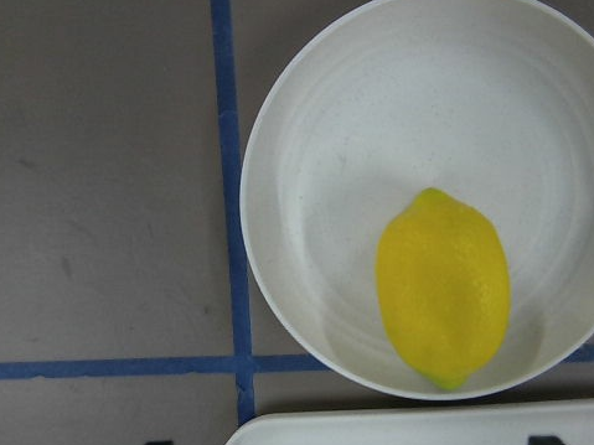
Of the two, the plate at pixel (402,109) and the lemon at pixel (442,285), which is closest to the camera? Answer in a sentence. Of the plate at pixel (402,109) and the lemon at pixel (442,285), the shallower in depth is the lemon.
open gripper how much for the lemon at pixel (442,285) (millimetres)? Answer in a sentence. Edge to edge, the lemon at pixel (442,285) spans 73 mm.
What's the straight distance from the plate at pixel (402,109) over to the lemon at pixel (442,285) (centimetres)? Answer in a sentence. A string stretched from the plate at pixel (402,109) to the lemon at pixel (442,285) would measure 9.7 cm.
